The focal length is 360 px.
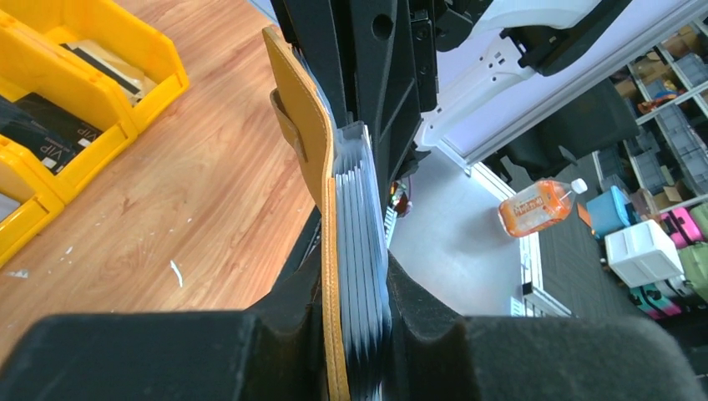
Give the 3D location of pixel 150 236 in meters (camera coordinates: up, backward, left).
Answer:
(-0.039, -0.424, 0.248)

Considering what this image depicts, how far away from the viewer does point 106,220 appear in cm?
40.4

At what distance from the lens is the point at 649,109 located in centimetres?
459.0

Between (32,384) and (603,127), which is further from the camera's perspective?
(603,127)

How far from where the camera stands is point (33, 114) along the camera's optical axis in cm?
39.8

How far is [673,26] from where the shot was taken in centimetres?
63.0

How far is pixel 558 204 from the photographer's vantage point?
0.81 m

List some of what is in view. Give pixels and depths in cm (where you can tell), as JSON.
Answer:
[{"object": "mustard cover", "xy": [320, 159]}, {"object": "bins", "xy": [126, 125], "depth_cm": 42.1}]

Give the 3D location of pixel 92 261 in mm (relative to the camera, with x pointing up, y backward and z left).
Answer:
(-61, -379, 285)

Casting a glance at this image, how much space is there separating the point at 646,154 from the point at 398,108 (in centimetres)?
543.0

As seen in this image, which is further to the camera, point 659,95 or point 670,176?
point 659,95

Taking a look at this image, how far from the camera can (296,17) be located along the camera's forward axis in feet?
0.46

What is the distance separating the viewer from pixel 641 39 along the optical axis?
2.156 feet

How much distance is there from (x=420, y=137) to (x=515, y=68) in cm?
15.9

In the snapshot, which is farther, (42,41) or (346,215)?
(42,41)

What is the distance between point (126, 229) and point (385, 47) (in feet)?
1.31

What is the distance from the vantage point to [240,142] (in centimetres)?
56.2

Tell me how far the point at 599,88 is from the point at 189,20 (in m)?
2.52
